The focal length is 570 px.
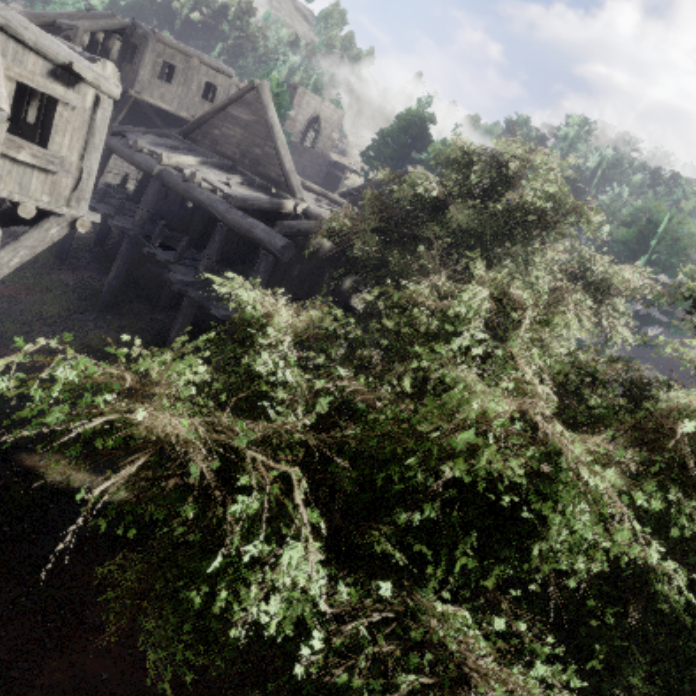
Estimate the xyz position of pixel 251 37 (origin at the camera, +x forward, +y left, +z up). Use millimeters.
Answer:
(77890, 13117, 43432)

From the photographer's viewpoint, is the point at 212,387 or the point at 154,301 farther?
the point at 154,301

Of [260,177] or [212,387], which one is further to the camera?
[260,177]

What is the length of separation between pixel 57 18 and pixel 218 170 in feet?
54.7

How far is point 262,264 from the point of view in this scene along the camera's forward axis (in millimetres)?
15252

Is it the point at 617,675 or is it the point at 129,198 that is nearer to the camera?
the point at 617,675

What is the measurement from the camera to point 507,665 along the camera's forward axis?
182 inches

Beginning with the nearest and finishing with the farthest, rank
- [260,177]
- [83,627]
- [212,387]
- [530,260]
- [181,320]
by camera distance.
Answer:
1. [212,387]
2. [83,627]
3. [530,260]
4. [181,320]
5. [260,177]

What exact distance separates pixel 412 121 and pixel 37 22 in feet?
85.6

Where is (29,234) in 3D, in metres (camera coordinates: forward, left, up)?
(11.61, 6.21, 2.29)

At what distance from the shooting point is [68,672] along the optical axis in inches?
375

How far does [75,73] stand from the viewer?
1065 centimetres

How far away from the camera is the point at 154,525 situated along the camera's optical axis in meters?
12.5

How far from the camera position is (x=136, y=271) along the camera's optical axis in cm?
2341

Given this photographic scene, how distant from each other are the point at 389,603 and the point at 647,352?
45.6 metres

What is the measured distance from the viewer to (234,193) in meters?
17.1

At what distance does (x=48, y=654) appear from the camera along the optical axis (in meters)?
9.72

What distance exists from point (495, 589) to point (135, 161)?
19.5m

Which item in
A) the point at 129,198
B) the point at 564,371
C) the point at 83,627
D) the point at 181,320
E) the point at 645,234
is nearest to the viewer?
the point at 564,371

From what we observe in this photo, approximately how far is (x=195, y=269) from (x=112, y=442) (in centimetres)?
1549

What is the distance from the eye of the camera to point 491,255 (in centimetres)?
1362

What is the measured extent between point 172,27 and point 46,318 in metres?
74.1

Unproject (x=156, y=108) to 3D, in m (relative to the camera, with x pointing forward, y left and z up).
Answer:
(30.58, 10.11, 12.92)
